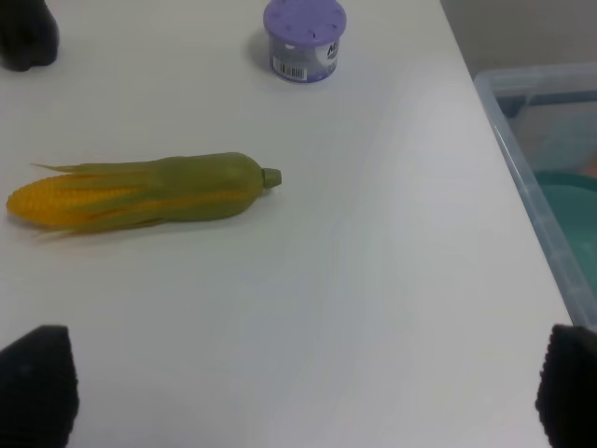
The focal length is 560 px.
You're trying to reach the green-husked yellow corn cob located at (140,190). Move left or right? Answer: left
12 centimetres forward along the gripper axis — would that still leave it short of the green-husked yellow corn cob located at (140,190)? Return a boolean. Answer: true
